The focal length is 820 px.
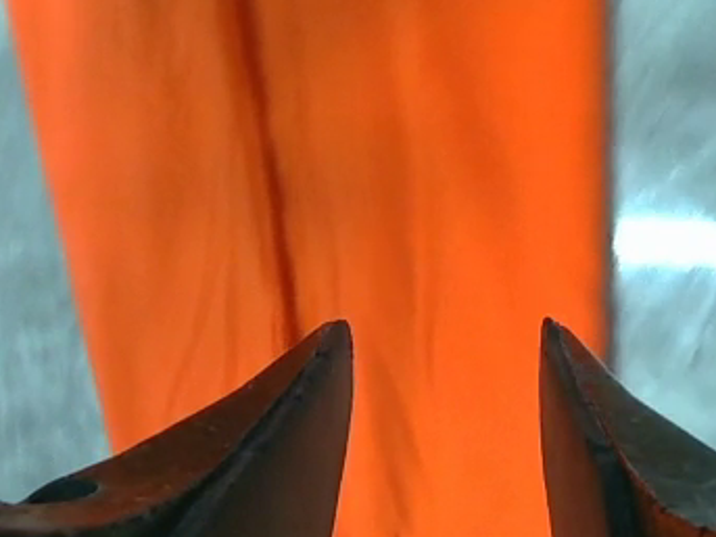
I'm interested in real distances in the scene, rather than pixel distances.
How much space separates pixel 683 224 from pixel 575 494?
0.115 meters

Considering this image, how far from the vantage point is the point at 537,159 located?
20.0 centimetres

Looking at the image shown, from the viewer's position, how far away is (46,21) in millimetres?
301

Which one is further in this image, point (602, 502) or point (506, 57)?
point (506, 57)

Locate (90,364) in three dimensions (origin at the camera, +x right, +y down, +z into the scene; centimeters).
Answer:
(-11.4, 4.1, 37.5)

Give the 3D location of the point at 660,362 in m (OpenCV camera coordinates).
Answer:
(0.079, 0.025, 0.206)

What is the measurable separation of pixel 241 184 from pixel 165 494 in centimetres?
19.6

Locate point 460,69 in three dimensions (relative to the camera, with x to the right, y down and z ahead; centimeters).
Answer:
(2.6, -5.0, 20.5)

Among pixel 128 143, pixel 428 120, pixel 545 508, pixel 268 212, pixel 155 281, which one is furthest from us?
pixel 155 281

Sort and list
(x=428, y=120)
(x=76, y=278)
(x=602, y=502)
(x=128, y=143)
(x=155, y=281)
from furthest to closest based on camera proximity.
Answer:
(x=76, y=278) > (x=155, y=281) > (x=128, y=143) > (x=428, y=120) > (x=602, y=502)

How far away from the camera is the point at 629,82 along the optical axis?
18.8cm

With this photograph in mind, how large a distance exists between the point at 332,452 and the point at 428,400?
0.120 metres

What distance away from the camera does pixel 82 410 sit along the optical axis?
0.392 meters

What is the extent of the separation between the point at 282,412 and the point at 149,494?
2.7cm

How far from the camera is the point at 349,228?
244 millimetres

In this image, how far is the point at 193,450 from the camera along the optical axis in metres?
0.093

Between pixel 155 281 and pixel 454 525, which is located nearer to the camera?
pixel 454 525

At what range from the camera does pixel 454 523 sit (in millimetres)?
263

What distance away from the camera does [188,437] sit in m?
0.097

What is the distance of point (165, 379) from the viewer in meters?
0.332

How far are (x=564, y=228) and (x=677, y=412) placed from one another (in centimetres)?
5.7

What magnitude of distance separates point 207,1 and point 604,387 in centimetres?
18.7

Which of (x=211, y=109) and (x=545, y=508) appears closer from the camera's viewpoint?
(x=545, y=508)
